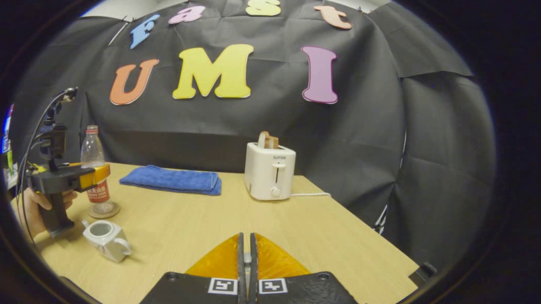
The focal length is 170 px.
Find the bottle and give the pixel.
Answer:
(93, 158)

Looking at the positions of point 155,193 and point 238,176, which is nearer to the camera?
point 155,193

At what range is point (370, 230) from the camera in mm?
312

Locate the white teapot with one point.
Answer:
[104, 238]

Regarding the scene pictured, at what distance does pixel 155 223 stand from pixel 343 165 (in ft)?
2.348

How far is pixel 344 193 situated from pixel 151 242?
743mm

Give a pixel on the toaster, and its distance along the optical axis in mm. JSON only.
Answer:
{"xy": [270, 176], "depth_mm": 463}

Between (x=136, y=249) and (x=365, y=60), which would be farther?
(x=365, y=60)

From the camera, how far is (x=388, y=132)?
0.620 metres

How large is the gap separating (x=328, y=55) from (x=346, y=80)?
15.9 cm

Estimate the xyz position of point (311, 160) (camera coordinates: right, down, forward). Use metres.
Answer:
(0.184, 0.042, 0.719)

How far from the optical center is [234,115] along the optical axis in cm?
67.0

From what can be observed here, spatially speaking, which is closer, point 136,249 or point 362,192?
point 136,249

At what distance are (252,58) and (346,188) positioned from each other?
788mm

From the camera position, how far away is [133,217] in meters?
0.253

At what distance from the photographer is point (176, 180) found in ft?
1.604

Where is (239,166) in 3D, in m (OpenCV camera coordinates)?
(-0.133, 0.074, 0.709)

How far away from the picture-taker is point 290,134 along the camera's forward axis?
2.275ft

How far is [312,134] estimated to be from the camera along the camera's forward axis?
2.276ft

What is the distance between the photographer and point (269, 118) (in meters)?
0.678
